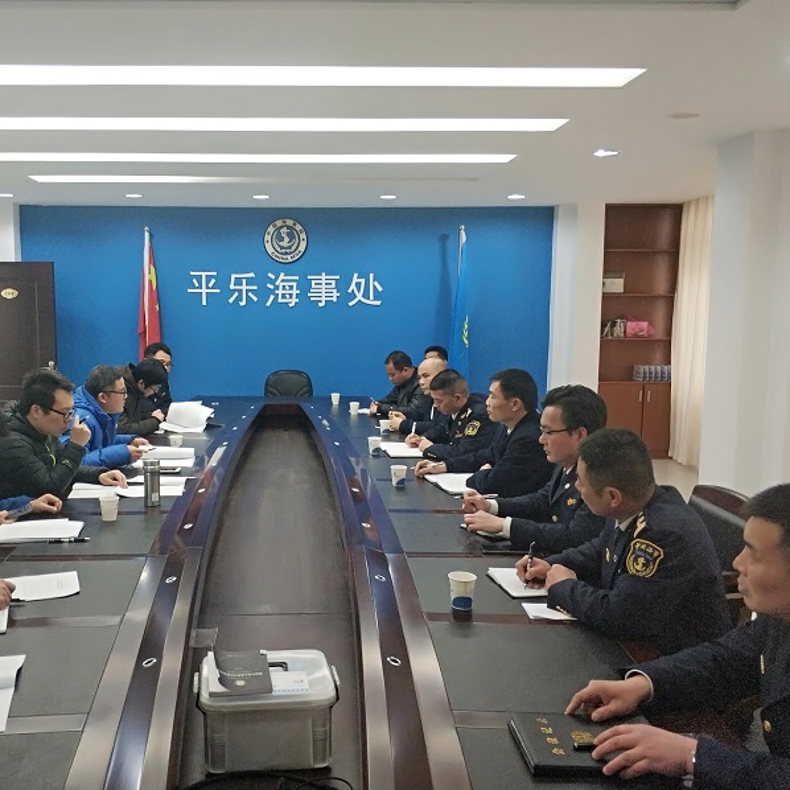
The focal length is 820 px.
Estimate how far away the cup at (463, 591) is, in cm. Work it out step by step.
Endpoints: (462, 571), (462, 612)
True size ≈ 11.1 cm
Size in pixels = 612 - 571 = 41 px
Depth = focal length × true size / size in pixels = 820 × 11.1 / 41 = 222.0 cm
